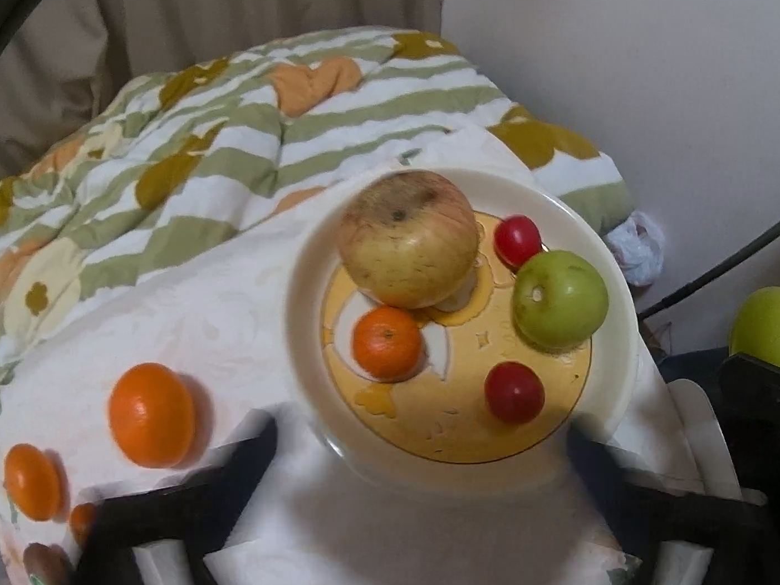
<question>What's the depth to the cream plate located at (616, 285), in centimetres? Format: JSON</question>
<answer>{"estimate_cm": 18.7}</answer>
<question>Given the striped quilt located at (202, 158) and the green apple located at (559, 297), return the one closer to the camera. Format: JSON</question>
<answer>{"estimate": "green apple"}</answer>
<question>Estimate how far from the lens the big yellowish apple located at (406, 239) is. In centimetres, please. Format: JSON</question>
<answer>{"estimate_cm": 14.6}</answer>
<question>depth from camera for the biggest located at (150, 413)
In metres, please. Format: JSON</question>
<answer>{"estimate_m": 0.124}</answer>
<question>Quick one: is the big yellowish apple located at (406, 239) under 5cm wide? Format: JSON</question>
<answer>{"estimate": false}</answer>
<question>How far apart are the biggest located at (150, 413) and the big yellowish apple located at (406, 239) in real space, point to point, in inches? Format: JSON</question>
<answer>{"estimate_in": 6.0}</answer>
